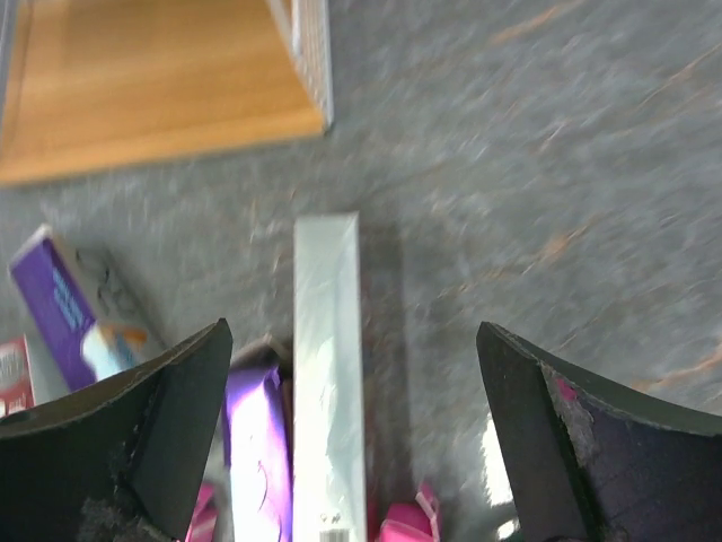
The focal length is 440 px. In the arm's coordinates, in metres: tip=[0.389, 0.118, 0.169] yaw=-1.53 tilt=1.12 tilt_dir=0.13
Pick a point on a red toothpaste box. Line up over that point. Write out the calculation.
Red toothpaste box: at (16, 388)
Where the gripper would land: (398, 358)
Offset right in the image: about -0.259 m
Offset up in the image: about -0.019 m
Image right, in the arm's axes = (cos(yaw), sin(yaw)) = (cos(-1.53), sin(-1.53)) = (0.041, -0.999)
Image up, in the arm's axes = (-sin(yaw), cos(yaw)) = (0.999, 0.041)
Move = offset right * image right + offset up * image up = -0.259 * (0.041, -0.999) + (-0.019) * (0.999, 0.041) = (-0.030, 0.258) m
Goal = tip + move = (0.389, 0.118) + (-0.030, 0.258) = (0.359, 0.376) m
Length of the move = sqrt((-0.030)^2 + 0.258^2) = 0.260 m
Lined up before moving (within 0.02 m)? 0.260 >= 0.02, so no
